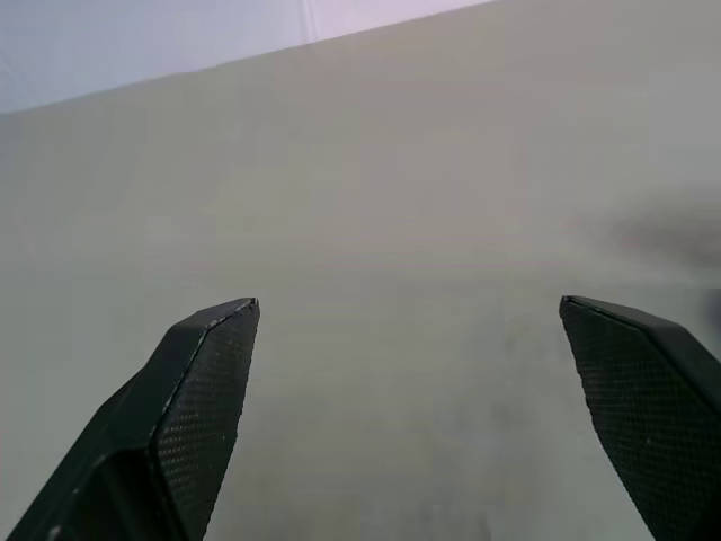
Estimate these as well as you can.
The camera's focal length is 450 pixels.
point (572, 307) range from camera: 9.7 centimetres.
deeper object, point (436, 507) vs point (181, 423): Point (436, 507).
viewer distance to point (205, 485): 7.0 centimetres.
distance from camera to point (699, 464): 6.2 centimetres.
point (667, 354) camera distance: 6.7 centimetres.
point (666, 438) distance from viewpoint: 6.6 centimetres.
